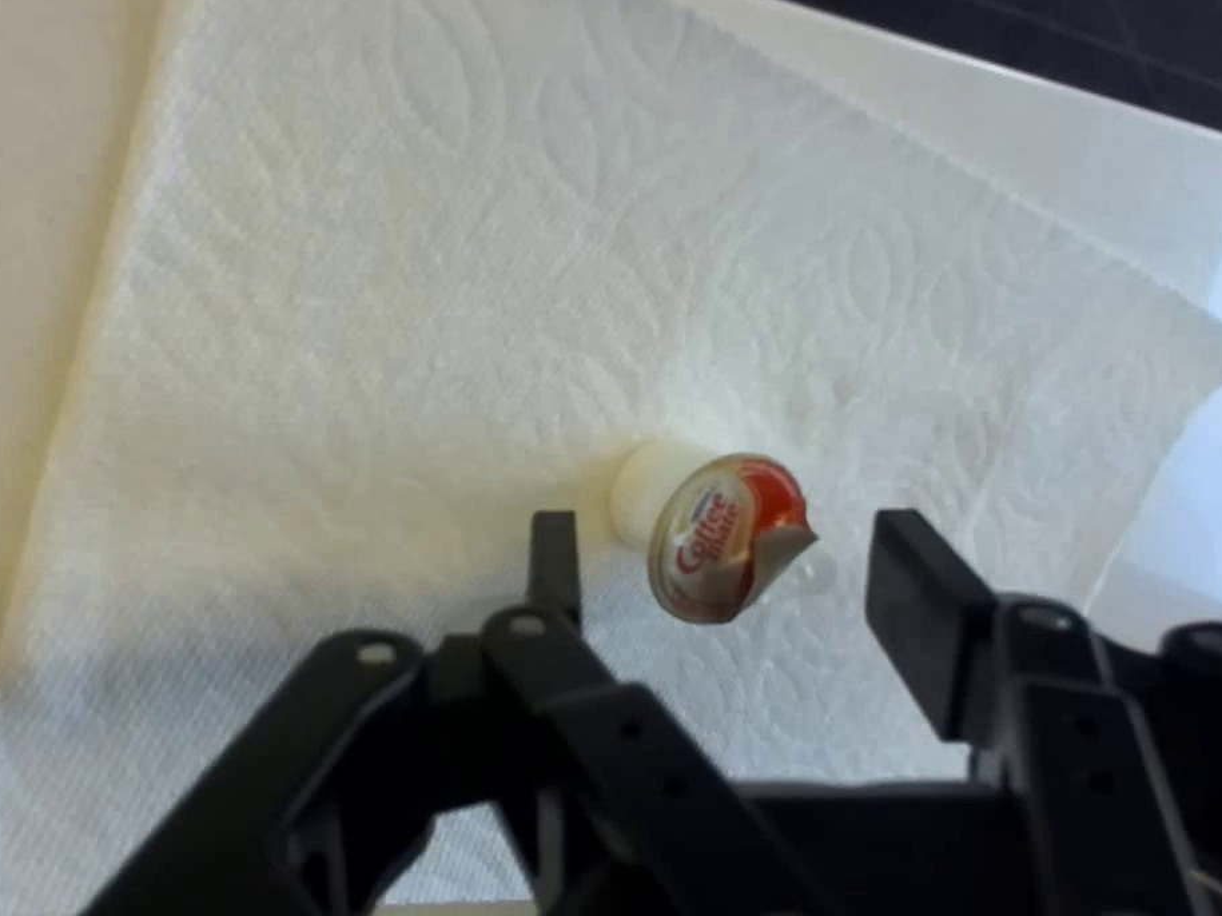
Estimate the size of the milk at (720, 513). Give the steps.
Physical size: about 3.0 cm
Endpoints: (646, 559), (790, 472)
Size in the image = sqrt((790 - 646)^2 + (559 - 472)^2) = 168 px
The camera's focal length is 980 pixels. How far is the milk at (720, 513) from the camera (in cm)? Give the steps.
Depth = focal length * physical size / size in the image = 980 * 3.0 / 168 = 17.5 cm
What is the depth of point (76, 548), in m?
0.153
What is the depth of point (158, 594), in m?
0.162
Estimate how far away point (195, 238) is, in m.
0.147
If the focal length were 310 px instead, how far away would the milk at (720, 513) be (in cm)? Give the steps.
Depth = focal length * physical size / size in the image = 310 * 3.0 / 168 = 5.5 cm
